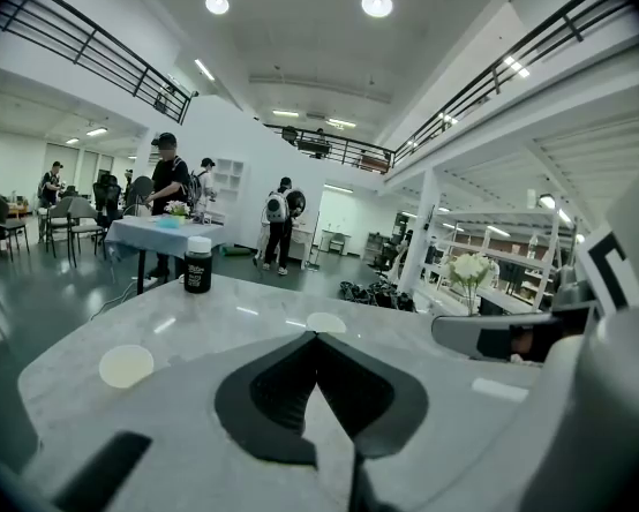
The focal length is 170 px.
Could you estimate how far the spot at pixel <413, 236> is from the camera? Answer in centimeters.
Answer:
I'd say 279.3 centimeters.
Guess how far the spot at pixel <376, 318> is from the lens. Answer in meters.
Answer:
I'd say 0.571 meters.
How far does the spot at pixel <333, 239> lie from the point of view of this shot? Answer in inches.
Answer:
Approximately 230.9 inches.
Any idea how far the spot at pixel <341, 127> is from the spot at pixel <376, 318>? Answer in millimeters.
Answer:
Somewhere around 8674 millimeters.
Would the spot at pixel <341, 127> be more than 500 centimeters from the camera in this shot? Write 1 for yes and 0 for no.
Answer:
1
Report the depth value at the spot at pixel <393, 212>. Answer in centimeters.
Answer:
Roughly 584.4 centimeters.
